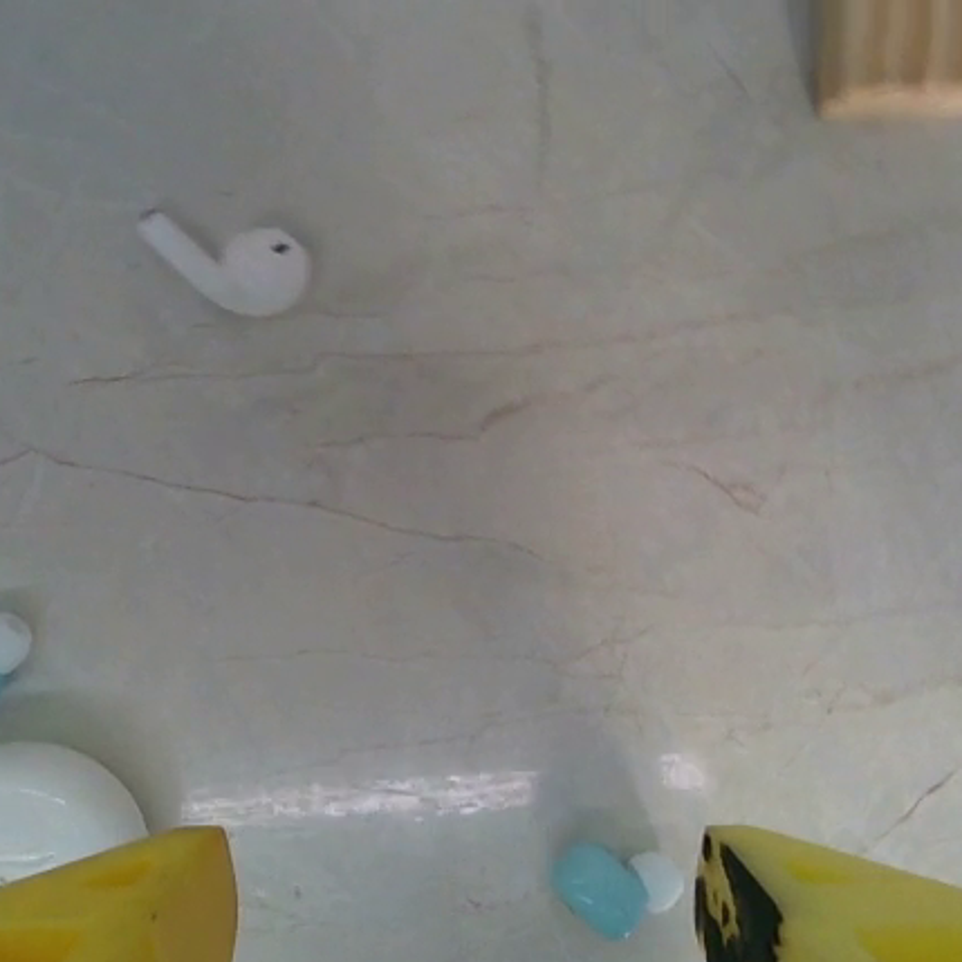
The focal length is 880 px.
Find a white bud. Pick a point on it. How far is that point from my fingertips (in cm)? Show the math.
Where the fingertips would meet: pixel (463, 873), depth ≈ 9.3 cm
White bud: pixel (241, 267), depth ≈ 16.5 cm
Forward = object depth − fingertip depth = 16.5 − 9.3 = 7.2 cm
Right of the fingertips ≈ -4.0 cm
Down from the fingertips ≈ -8.6 cm
Straight-line distance = √(forward² + right² + down²) = √(7.2² + (-4.0)² + (-8.6)²) = 11.9 cm
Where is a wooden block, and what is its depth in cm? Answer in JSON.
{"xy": [913, 54], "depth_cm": 14.8}
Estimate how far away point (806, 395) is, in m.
0.17
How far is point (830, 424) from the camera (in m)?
0.17
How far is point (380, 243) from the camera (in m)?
0.17
